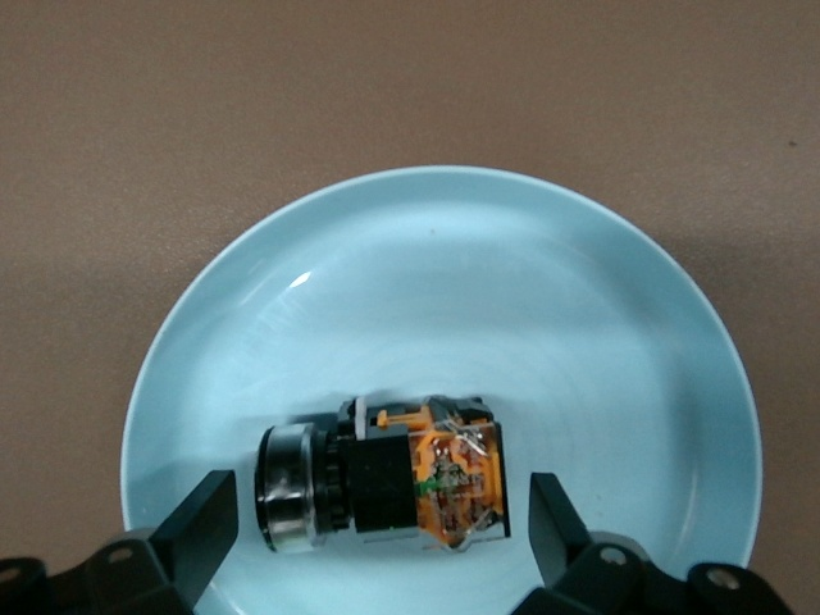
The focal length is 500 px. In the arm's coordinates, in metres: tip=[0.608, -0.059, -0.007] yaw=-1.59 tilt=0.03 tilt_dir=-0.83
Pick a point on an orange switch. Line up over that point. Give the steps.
Orange switch: at (396, 487)
Spot straight below the gripper: (382, 500)
Offset right in the image ≈ 0.005 m
Offset up in the image ≈ 0.018 m
Image right, in the arm's axes = (cos(yaw), sin(yaw)) = (cos(-1.59), sin(-1.59)) = (-0.019, -1.000)
Image up, in the arm's axes = (-sin(yaw), cos(yaw)) = (1.000, -0.019)
Move = offset right × image right + offset up × image up = 0.005 × (-0.019, -1.000) + 0.018 × (1.000, -0.019) = (0.018, -0.005) m
New position = tip + move = (0.608, -0.059) + (0.018, -0.005) = (0.626, -0.064) m
Distance to move = √(0.018² + (-0.005)²) = 0.019 m
Lined up before the move (within 0.02 m)? 0.019 < 0.02, so yes
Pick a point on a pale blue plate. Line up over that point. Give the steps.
Pale blue plate: at (449, 295)
Spot straight below the gripper: (382, 500)
Offset right in the image ≈ 0.022 m
Offset up in the image ≈ 0.068 m
Image right, in the arm's axes = (cos(yaw), sin(yaw)) = (cos(-1.59), sin(-1.59)) = (-0.019, -1.000)
Image up, in the arm's axes = (-sin(yaw), cos(yaw)) = (1.000, -0.019)
Move = offset right × image right + offset up × image up = 0.022 × (-0.019, -1.000) + 0.068 × (1.000, -0.019) = (0.068, -0.023) m
New position = tip + move = (0.608, -0.059) + (0.068, -0.023) = (0.676, -0.082) m
Distance to move = √(0.068² + (-0.023)²) = 0.072 m
Lined up before the move (within 0.02 m)? 0.072 ≥ 0.02, so no
